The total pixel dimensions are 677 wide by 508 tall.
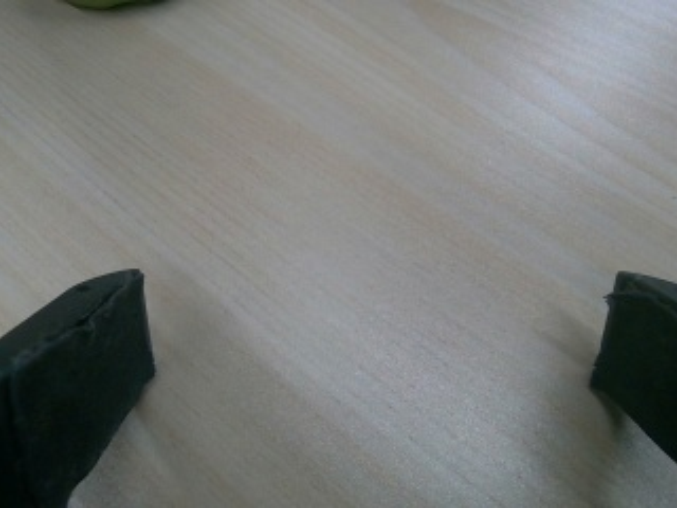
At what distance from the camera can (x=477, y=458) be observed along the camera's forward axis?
3.58 inches

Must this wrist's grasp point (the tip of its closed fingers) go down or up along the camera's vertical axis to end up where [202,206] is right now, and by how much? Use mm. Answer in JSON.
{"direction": "up", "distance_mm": 18}

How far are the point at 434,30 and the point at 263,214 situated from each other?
8.5 cm

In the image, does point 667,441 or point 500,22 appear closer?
point 667,441

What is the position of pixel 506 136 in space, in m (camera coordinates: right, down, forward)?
(0.046, -0.032, 0.127)

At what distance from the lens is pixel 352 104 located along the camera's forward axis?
0.431 ft

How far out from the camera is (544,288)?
107 millimetres

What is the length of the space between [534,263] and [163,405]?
8.9 centimetres

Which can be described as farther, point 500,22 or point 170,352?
point 500,22

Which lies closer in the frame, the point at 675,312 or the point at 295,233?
the point at 675,312

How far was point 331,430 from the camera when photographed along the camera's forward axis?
0.093 m

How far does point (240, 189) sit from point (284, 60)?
0.048 m

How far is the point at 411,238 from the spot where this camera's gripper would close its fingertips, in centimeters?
1.5

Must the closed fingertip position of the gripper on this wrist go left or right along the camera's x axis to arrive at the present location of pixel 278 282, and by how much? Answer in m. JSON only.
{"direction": "left", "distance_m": 0.021}

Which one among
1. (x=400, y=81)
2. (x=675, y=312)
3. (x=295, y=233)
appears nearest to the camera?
(x=675, y=312)

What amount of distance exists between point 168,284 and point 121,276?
0.032m

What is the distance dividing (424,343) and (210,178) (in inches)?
2.66

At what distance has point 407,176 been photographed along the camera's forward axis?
121 millimetres

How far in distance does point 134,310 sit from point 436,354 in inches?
2.43

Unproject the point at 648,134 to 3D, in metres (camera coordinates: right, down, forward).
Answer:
(0.086, -0.033, 0.129)

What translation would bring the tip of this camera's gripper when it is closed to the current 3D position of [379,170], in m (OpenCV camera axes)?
(0.004, -0.028, 0.009)

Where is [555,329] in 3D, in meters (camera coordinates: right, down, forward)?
(0.048, 0.017, 0.103)

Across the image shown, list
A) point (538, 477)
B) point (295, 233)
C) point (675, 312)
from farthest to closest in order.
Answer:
point (295, 233), point (538, 477), point (675, 312)

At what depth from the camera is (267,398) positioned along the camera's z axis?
0.095m

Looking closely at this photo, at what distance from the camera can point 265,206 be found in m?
0.116

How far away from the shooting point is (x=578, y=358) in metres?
0.100

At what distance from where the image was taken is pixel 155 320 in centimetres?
10.2
